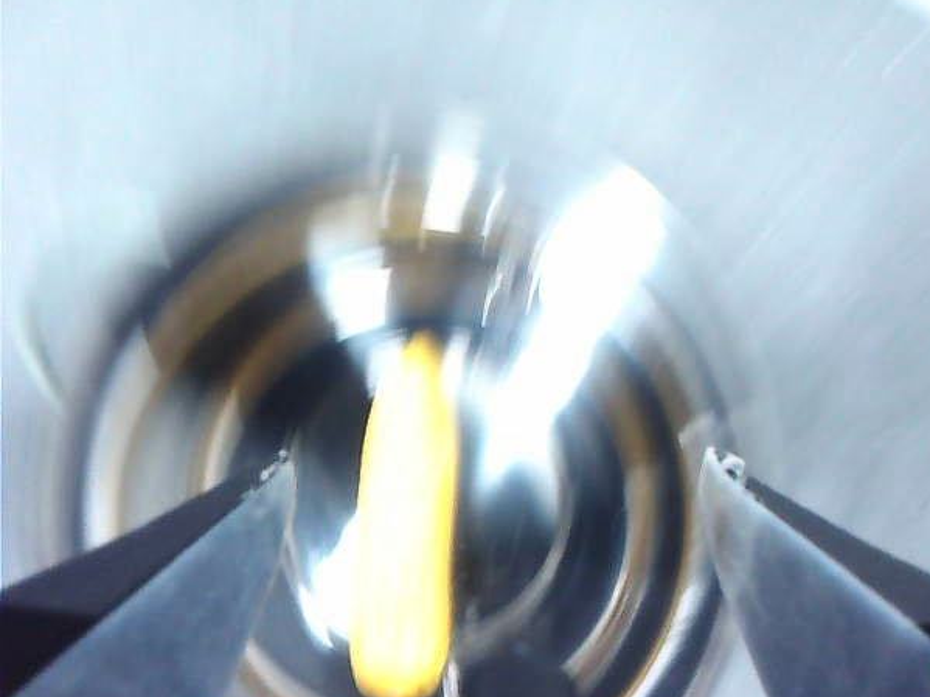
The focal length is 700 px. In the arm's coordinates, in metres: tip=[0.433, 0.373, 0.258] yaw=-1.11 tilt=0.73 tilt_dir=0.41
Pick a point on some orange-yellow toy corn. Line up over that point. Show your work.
Orange-yellow toy corn: at (399, 534)
Where the gripper would land: (482, 546)
Gap right in the picture ~ -0.033 m
Gap up in the picture ~ 0.001 m
Picture right, in the arm's axes = (cos(yaw), sin(yaw)) = (cos(-1.11), sin(-1.11)) = (0.445, -0.896)
Picture up, in the arm's axes = (-sin(yaw), cos(yaw)) = (0.896, 0.445)
Move = gap right * picture right + gap up * picture up = -0.033 * (0.445, -0.896) + 0.001 * (0.896, 0.445) = (-0.014, 0.030) m
New position = tip + move = (0.433, 0.373) + (-0.014, 0.030) = (0.419, 0.403) m
Length of the move = sqrt((-0.014)**2 + 0.030**2) = 0.033 m
Lined up before moving (within 0.02 m)? 0.033 >= 0.02, so no
